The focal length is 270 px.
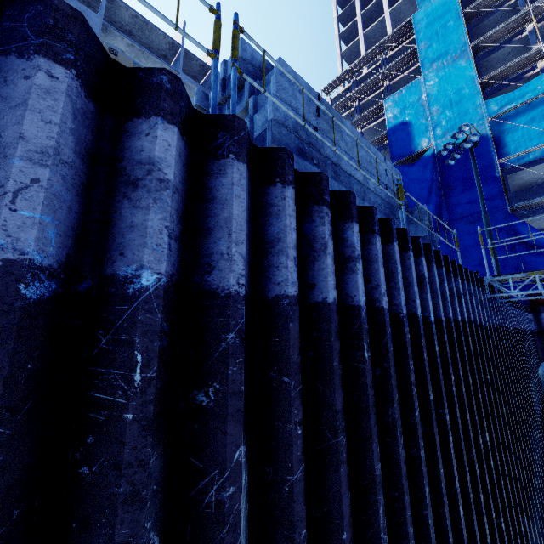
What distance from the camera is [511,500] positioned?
5160mm

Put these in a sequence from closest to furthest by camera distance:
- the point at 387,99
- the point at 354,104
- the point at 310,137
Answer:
the point at 310,137 → the point at 387,99 → the point at 354,104

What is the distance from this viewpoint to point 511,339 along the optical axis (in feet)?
29.0

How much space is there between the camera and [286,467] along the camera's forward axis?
1.69 meters

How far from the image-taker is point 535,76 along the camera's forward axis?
896 inches

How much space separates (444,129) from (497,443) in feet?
91.8

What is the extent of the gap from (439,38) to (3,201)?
3837cm

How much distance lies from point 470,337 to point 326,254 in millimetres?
4989

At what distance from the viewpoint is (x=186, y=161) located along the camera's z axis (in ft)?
5.53

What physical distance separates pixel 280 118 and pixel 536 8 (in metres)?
34.1

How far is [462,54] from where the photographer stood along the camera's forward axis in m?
24.8

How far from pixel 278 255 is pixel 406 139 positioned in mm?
31746

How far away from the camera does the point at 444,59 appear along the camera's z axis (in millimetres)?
25984

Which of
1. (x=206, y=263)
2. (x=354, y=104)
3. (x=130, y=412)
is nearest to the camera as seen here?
(x=130, y=412)

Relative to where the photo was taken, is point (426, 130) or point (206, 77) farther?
point (206, 77)

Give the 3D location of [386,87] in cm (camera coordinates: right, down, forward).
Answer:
(1353, -2188, 3219)

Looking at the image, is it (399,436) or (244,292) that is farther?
(399,436)

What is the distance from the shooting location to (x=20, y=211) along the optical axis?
102cm

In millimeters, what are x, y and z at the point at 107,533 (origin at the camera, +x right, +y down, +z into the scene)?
(-627, 996, 1036)

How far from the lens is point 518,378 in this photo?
337 inches

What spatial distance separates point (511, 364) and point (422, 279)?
22.1 feet

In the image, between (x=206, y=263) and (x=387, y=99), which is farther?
(x=387, y=99)

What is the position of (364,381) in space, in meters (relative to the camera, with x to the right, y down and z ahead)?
(0.83, 0.98, 2.45)
